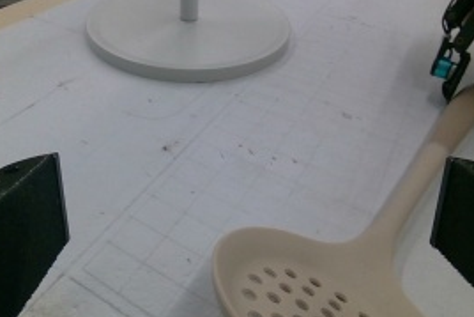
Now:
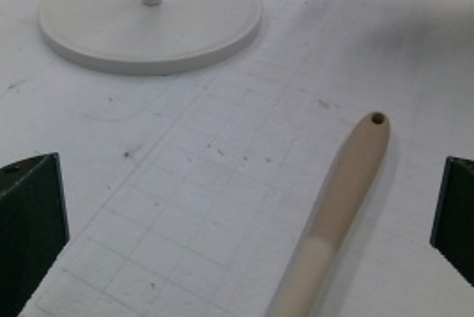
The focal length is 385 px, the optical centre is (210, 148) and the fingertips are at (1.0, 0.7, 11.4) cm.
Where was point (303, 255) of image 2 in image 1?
[324, 244]
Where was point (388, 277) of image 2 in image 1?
[403, 268]
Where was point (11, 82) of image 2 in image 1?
[60, 81]
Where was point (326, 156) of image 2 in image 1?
[348, 161]
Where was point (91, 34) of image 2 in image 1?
[133, 43]
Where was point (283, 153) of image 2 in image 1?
[309, 156]
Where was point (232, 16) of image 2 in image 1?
[263, 35]
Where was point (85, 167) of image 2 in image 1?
[127, 157]
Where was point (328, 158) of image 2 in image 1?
[349, 163]
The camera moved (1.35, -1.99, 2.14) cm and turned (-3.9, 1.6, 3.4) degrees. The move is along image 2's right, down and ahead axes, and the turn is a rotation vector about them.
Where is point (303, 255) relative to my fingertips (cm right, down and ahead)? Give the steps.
Match in image 1: (324, 244)
Lens distortion: small
With the camera's turn undone = (324, 244) rotated by (3.9, -1.6, -3.4) degrees = (316, 210)
Shift in y = 210 − 255 = -45 px
Pixels from centre = 210 − 148 = 62 px
Depth = (focal length × move down − pixels from centre × move ahead) / shift = (385 × (-1.99) − 62 × 2.14) / (-45) = (-766.15 − 132.68) / (-45) = -898.83 / (-45) = 20.0 cm
Right of the camera = (x − centre x) × depth / focal length = (303 − 210) × 20.0 / 385 = 4.8 cm
Down from the camera = (y − centre y) × depth / focal length = (255 − 148) × 20.0 / 385 = 5.6 cm
From the fingertips = (right, down, depth) − fingertips = (4.8, 5.6, 20.0) − (1.0, 0.7, 11.4) = (3.8, 4.9, 8.6) cm
Would closing now pinch that exact spot? no
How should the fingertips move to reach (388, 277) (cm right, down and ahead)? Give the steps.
Match in image 1: (403, 268)
Lens distortion: small
With the camera's turn undone = (403, 268) rotated by (3.9, -1.6, -3.4) degrees = (392, 228)
Shift in y = 228 − 277 = -49 px
Pixels from centre = 228 − 148 = 80 px
Depth = (focal length × move down − pixels from centre × move ahead) / shift = (385 × (-1.99) − 80 × 2.14) / (-49) = (-766.15 − 171.2) / (-49) = -937.35 / (-49) = 19.1 cm
Right of the camera = (x − centre x) × depth / focal length = (388 − 210) × 19.1 / 385 = 8.8 cm
Down from the camera = (y − centre y) × depth / focal length = (277 − 148) × 19.1 / 385 = 6.4 cm
From the fingertips = (right, down, depth) − fingertips = (8.8, 6.4, 19.1) − (1.0, 0.7, 11.4) = (7.8, 5.7, 7.7) cm
Would closing now pinch that exact spot? no
